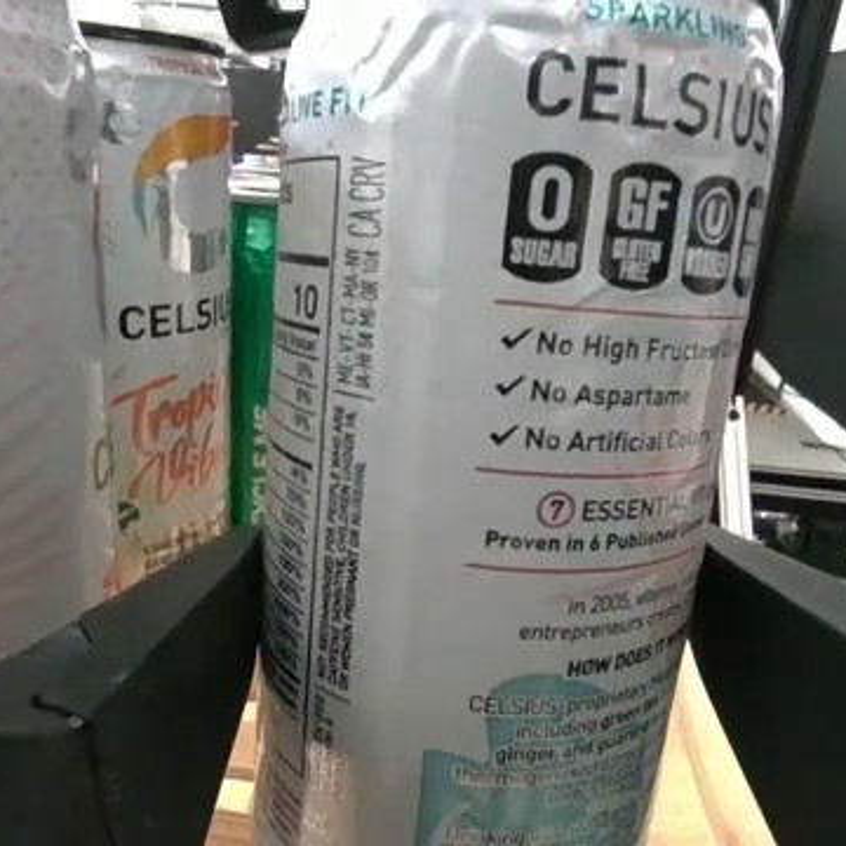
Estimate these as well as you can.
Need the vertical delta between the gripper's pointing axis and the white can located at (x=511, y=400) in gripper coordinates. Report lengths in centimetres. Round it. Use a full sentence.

The tool-frame vertical offset from the gripper line to the white can located at (x=511, y=400) comes out to 3 centimeters up.

